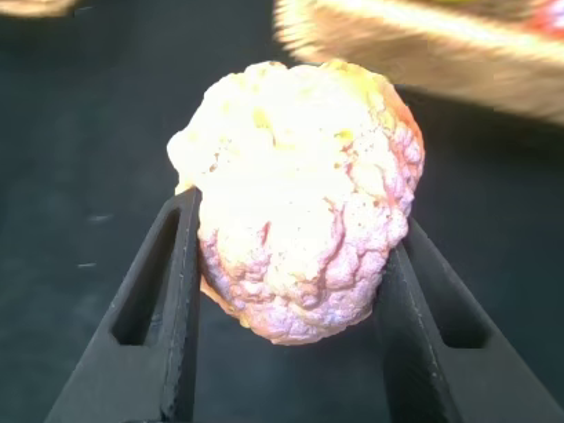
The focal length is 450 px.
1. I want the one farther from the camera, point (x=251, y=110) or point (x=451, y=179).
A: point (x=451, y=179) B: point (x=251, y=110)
A
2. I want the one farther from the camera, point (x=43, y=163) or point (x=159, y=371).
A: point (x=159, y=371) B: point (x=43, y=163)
B
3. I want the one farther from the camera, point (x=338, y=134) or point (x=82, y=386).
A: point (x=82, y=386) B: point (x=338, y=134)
B
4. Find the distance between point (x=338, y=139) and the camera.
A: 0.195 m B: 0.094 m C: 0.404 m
B
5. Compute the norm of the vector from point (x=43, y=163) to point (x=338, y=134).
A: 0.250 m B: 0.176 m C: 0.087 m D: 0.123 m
B
